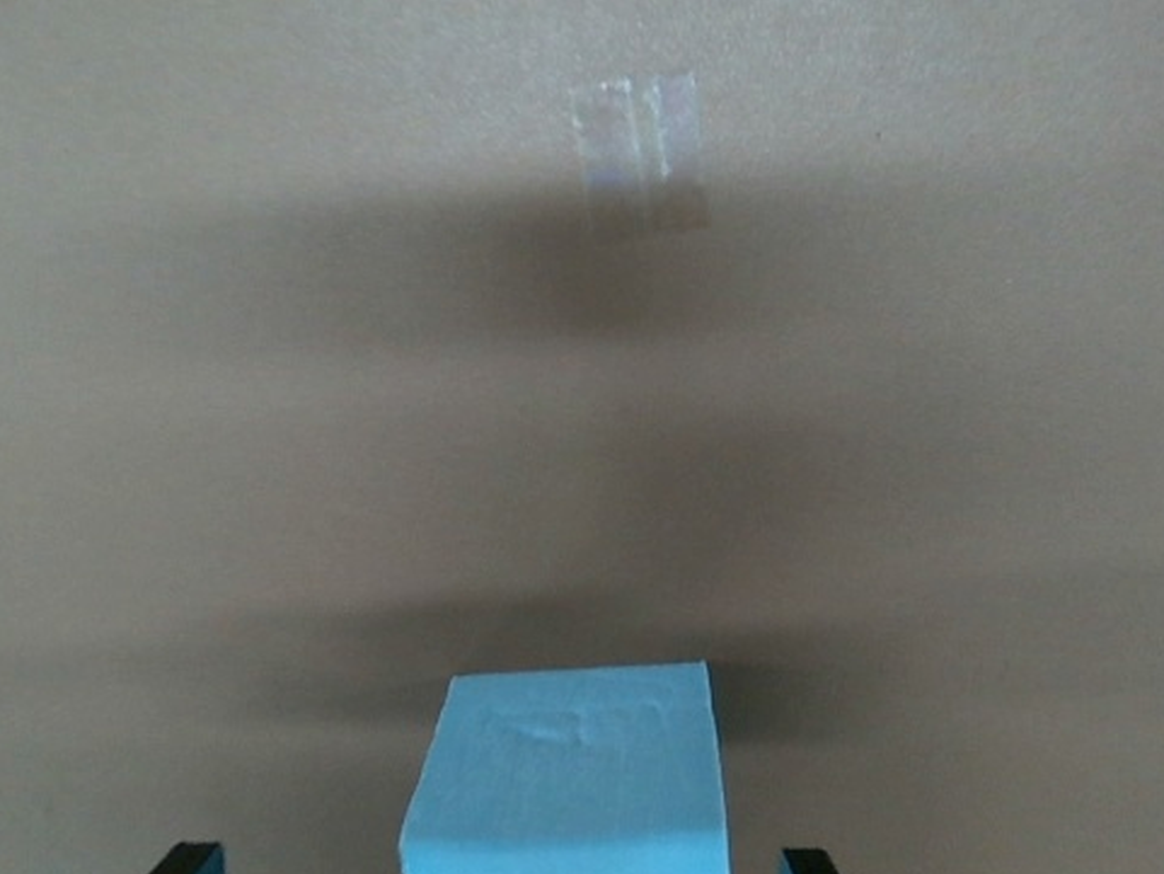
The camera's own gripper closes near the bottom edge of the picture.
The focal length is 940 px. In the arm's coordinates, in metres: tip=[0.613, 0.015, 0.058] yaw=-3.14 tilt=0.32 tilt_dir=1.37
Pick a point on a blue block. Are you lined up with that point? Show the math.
Blue block: pixel (565, 838)
Spot straight below the gripper: (540, 653)
Offset right in the image ~ 0.009 m
Offset up in the image ~ -0.005 m
Image right, in the arm's axes = (cos(yaw), sin(yaw)) = (cos(-3.14), sin(-3.14)) = (-1.000, -0.002)
Image up, in the arm's axes = (-sin(yaw), cos(yaw)) = (0.002, -1.000)
Move = offset right * image right + offset up * image up = 0.009 * (-1.000, -0.002) + (-0.005) * (0.002, -1.000) = (-0.009, 0.005) m
Target = tip + move = (0.613, 0.015) + (-0.009, 0.005) = (0.604, 0.020) m
Length of the move = sqrt((-0.009)**2 + 0.005**2) = 0.010 m
Lined up (within 0.02 m)? 0.010 < 0.02, so yes
